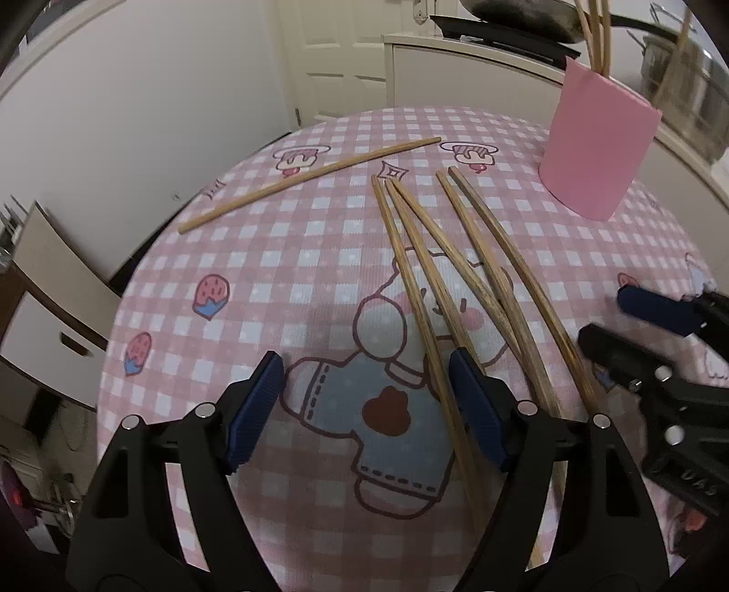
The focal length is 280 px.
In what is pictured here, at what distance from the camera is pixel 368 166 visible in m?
0.212

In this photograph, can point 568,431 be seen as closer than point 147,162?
Yes

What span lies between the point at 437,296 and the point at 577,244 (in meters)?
0.118

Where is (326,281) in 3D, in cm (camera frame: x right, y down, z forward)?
(-2.2, 0.0, 15.1)

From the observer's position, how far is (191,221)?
190 mm

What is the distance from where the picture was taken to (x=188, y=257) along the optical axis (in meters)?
0.171

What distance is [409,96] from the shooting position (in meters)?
0.467

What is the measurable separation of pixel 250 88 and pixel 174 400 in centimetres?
157.6

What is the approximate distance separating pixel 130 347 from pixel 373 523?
0.573 ft

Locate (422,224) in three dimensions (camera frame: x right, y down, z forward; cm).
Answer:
(3.4, -3.6, 17.2)

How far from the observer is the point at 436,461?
0.097m

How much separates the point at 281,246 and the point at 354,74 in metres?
1.232

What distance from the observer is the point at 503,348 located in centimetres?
12.3

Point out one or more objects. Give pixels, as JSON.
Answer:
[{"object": "tall pink cylindrical holder", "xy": [594, 155]}]

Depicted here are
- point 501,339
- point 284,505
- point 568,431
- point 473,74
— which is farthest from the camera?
point 473,74

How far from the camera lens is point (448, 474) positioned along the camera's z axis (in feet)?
0.305

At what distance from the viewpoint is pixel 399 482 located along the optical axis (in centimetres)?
9.3

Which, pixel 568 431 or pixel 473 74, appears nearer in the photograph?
pixel 568 431
